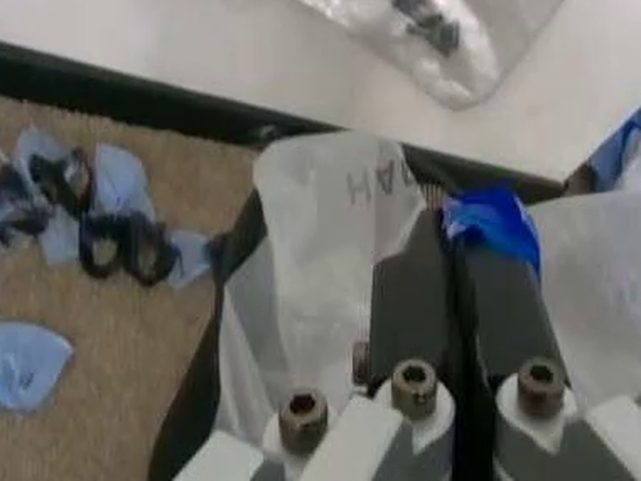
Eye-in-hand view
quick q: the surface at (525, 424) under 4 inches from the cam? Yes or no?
Yes
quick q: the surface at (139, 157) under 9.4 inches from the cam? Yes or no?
No
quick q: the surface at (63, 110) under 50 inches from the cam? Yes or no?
Yes
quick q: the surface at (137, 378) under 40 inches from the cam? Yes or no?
Yes
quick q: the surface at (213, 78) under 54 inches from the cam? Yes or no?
Yes
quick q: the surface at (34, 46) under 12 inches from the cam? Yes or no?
No
